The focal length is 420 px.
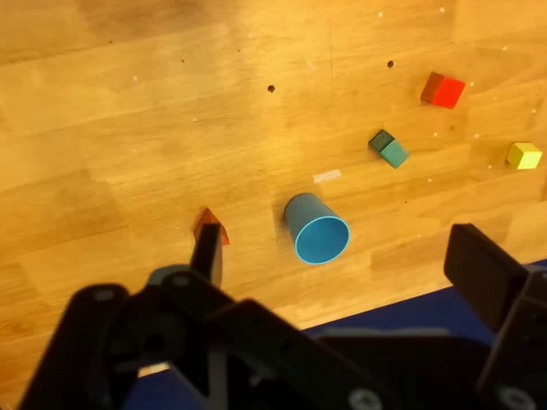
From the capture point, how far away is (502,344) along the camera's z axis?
8.6 cm

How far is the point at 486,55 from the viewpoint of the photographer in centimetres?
60.0

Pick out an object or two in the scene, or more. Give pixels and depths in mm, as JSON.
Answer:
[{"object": "cup", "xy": [308, 213], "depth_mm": 581}]

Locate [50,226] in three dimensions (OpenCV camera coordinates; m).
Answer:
(-0.306, 0.029, 0.567)

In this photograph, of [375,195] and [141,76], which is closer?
[141,76]

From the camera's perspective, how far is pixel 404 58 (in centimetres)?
57.3

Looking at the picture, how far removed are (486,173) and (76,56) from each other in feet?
2.08

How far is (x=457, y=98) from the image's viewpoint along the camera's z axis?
1.900 feet

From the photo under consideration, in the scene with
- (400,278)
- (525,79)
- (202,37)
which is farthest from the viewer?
(400,278)

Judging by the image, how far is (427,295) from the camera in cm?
87.4

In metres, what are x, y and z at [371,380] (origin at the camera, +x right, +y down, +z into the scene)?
(0.017, 0.031, 0.073)

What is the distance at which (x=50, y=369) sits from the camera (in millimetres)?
81

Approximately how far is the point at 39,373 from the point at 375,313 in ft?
2.68

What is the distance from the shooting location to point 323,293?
2.461ft

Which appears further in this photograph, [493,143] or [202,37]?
[493,143]

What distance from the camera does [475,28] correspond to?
1.892ft

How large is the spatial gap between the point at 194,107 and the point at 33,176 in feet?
0.73

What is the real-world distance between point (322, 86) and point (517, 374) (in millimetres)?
525
